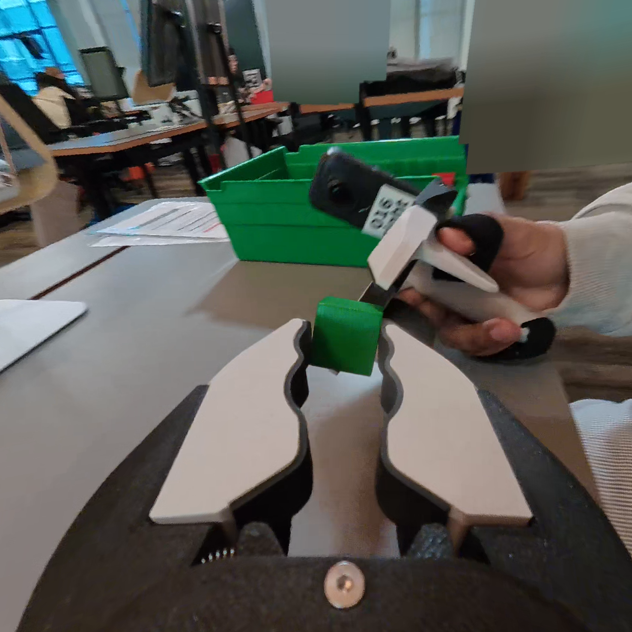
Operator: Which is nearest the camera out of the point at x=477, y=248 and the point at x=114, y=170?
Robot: The point at x=477, y=248, I think.
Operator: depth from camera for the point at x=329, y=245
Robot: Roughly 0.42 metres.
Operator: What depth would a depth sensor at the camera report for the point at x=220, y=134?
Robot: 3.27 metres.
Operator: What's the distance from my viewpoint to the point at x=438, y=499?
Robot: Maybe 0.06 metres.
